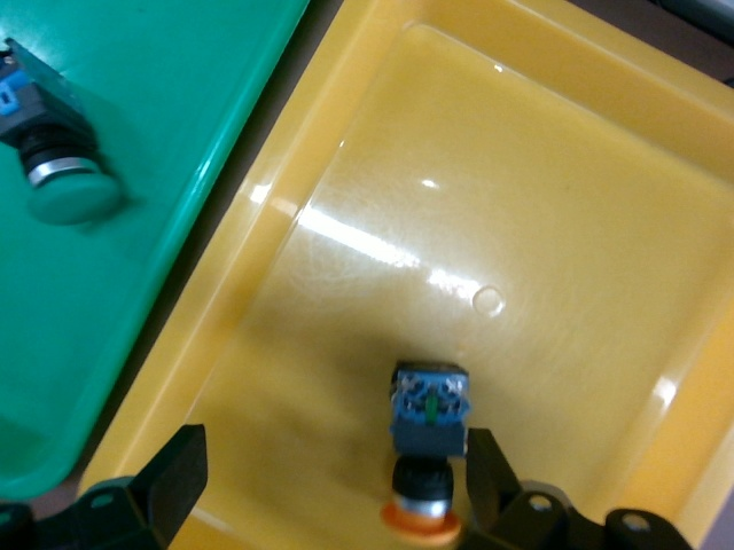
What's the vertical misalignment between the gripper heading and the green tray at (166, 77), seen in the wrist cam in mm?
up 156
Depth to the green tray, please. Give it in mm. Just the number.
230
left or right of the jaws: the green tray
left
